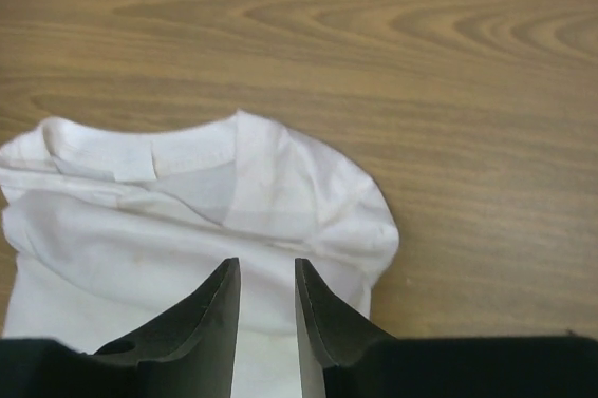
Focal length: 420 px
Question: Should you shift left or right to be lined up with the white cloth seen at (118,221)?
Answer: left

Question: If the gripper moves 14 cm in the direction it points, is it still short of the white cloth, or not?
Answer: nope

